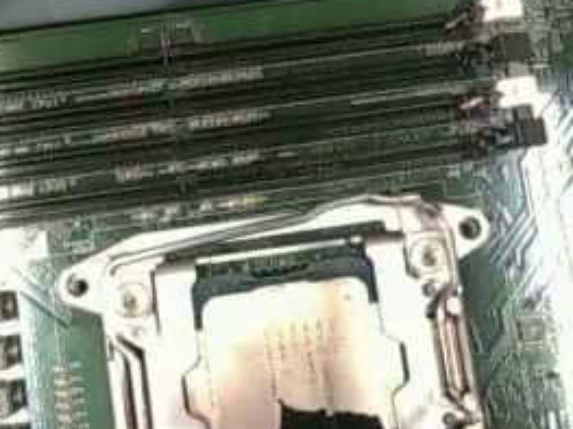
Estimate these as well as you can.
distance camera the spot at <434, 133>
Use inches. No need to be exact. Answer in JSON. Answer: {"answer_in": 8}
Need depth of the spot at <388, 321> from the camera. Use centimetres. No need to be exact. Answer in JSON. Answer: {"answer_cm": 20}
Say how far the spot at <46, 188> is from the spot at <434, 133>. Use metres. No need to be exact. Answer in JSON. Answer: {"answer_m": 0.09}
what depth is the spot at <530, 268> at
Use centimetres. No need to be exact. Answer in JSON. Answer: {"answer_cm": 21}
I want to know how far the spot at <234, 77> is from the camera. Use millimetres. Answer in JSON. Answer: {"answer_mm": 210}
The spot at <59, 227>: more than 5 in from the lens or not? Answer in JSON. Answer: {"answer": true}
